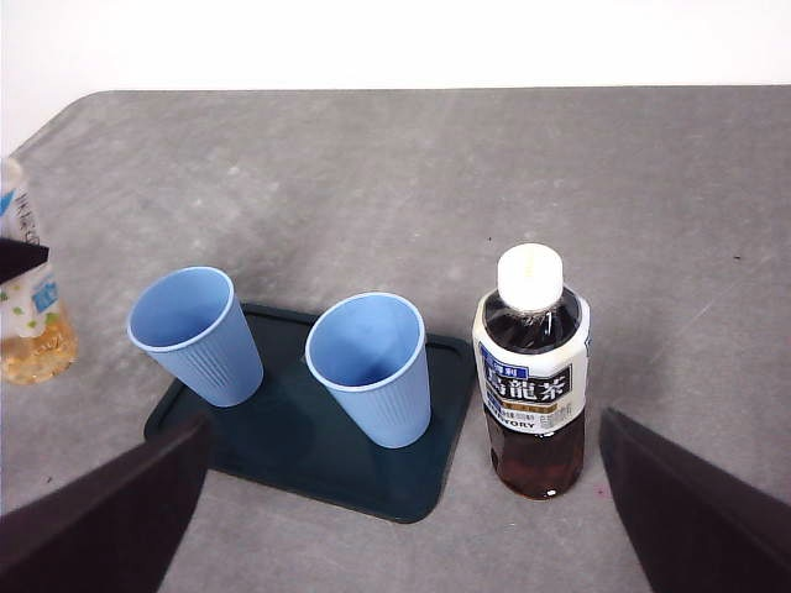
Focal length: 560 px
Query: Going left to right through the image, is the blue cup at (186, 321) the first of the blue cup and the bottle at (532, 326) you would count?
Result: Yes
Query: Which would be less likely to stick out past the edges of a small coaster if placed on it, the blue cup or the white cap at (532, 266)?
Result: The white cap
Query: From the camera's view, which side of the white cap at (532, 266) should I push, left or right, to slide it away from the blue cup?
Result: Left
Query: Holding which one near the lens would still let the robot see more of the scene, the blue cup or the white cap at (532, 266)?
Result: The white cap
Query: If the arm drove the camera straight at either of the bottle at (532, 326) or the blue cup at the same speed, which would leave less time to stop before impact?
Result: The bottle
